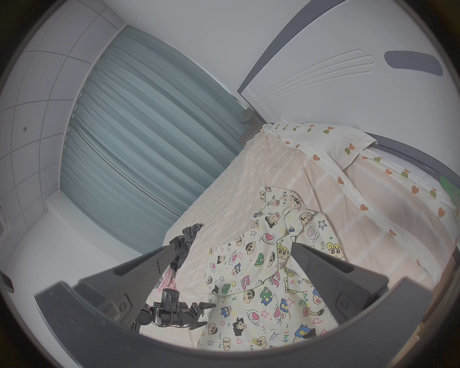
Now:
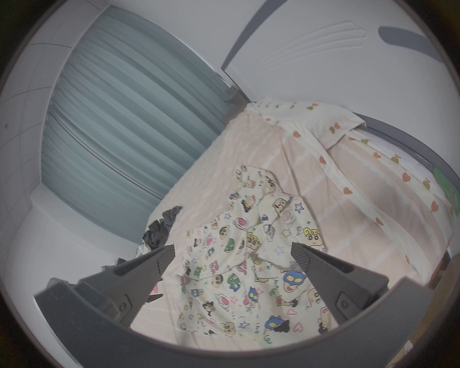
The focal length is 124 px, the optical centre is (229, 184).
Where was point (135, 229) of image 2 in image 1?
[150, 244]
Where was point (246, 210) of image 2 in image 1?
[271, 226]
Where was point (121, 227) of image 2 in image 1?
[136, 241]
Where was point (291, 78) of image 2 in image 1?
[307, 102]
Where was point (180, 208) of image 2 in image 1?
[201, 225]
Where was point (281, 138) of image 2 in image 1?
[302, 161]
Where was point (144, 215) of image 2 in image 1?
[160, 230]
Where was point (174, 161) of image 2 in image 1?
[193, 179]
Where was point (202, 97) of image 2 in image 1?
[219, 118]
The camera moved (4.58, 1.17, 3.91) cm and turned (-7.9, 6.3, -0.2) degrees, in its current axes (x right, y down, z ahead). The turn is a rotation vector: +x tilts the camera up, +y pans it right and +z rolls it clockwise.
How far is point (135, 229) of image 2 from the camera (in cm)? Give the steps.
In image 1: (150, 244)
Lens distortion: too large to triangulate
Depth ~ 199.0 cm
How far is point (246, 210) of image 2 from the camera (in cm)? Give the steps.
In image 1: (271, 226)
Lens distortion: small
Corrected for the turn = (271, 226) rotated by (7.9, -6.3, 0.2) degrees = (255, 207)
Shift in x = 255 - 246 = 9 px, too small to triangulate
Depth ~ 39.1 cm
